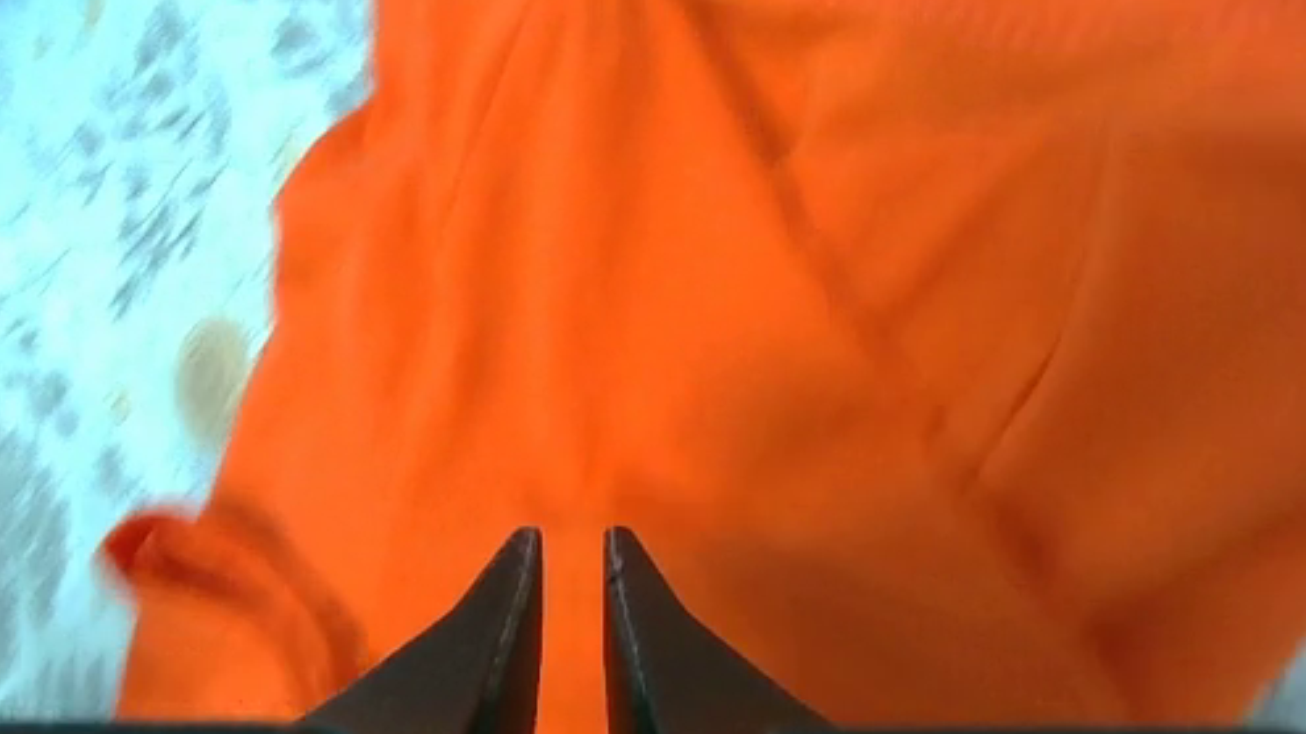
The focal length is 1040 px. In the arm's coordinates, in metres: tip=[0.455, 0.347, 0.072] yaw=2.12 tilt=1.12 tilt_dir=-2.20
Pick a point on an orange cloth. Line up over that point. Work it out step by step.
Orange cloth: pixel (886, 219)
Where the gripper would land: (720, 546)
Gap right in the picture ≈ 0.032 m
Gap up in the picture ≈ 0.053 m
Picture right, in the arm's axes = (cos(yaw), sin(yaw)) = (cos(2.12), sin(2.12)) = (-0.522, 0.853)
Picture up, in the arm's axes = (-sin(yaw), cos(yaw)) = (-0.853, -0.522)
Move = gap right * picture right + gap up * picture up = 0.032 * (-0.522, 0.853) + 0.053 * (-0.853, -0.522) = (-0.062, 0.000) m
Target = tip + move = (0.455, 0.347) + (-0.062, 0.000) = (0.393, 0.347) m
Distance to move = sqrt((-0.062)^2 + 0.000^2) = 0.062 m
Already lined up (within 0.02 m)? 0.062 >= 0.02, so no
